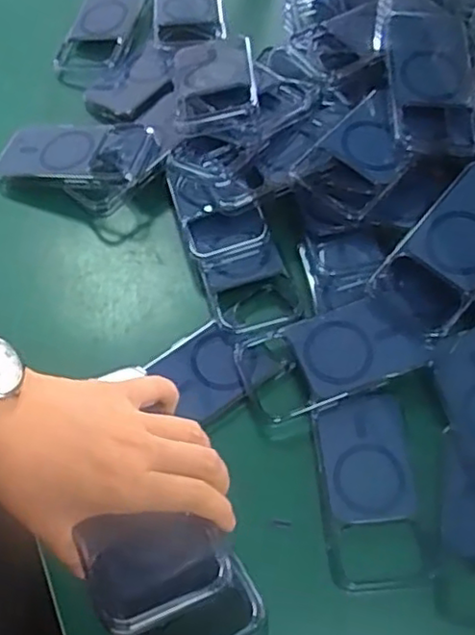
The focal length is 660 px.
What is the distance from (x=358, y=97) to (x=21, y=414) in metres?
0.449

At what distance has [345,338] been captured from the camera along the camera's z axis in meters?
0.531

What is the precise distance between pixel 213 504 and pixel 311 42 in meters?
0.485

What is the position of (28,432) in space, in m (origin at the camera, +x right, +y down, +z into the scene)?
(-0.104, 0.057, 0.320)

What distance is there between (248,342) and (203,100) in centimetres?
23.3

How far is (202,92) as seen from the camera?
0.622m

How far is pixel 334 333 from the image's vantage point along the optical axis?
1.750 feet

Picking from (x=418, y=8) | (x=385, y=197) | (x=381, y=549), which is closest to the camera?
(x=381, y=549)

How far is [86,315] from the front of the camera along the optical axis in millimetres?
581

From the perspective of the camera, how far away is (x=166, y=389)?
391 mm

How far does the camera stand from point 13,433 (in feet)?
1.042

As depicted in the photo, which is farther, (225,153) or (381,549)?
(225,153)

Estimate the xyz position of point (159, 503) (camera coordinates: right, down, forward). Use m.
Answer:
(-0.042, 0.099, 0.340)

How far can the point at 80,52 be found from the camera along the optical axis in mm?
699

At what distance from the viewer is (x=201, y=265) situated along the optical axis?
22.90 inches

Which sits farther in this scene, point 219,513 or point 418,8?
point 418,8

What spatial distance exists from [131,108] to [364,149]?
241 millimetres

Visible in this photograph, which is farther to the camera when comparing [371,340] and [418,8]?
[418,8]

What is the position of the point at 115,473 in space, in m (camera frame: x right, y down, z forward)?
(-0.062, 0.080, 0.329)

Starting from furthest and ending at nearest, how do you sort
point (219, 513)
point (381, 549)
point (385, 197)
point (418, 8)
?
point (418, 8) > point (385, 197) > point (381, 549) > point (219, 513)

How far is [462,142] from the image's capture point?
57.5cm

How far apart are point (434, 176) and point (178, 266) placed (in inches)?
9.10

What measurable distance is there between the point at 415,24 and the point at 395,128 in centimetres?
14.2
